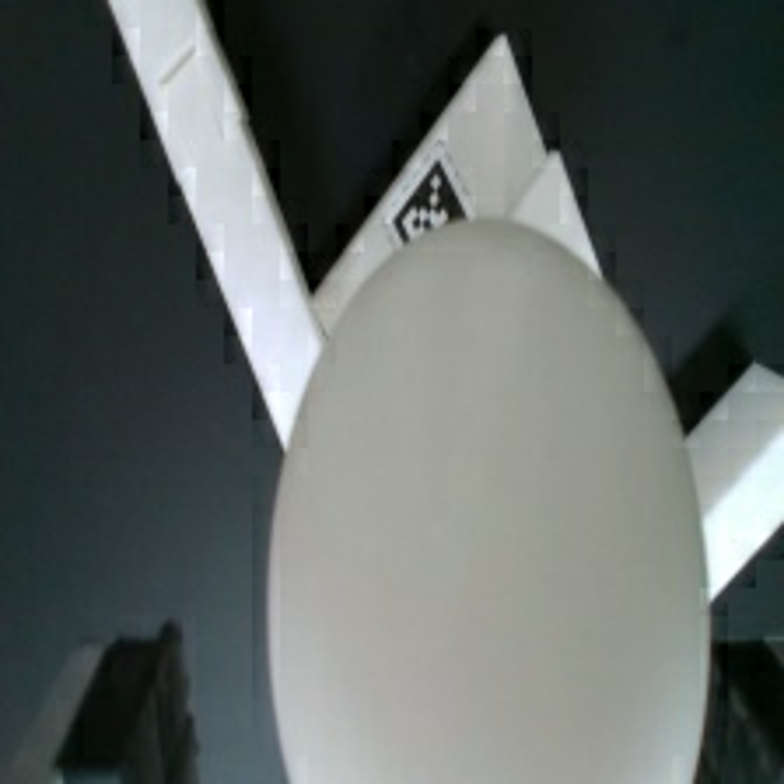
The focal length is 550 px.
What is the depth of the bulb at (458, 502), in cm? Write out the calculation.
True size ~ 5.9 cm
Opposite edges: (278, 502), (698, 502)
Size in the image = 698 - 278 = 420 px
Depth = focal length * true size / size in the image = 550 * 5.9 / 420 = 7.7 cm
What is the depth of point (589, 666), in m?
0.07
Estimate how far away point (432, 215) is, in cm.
20.0
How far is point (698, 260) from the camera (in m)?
0.23
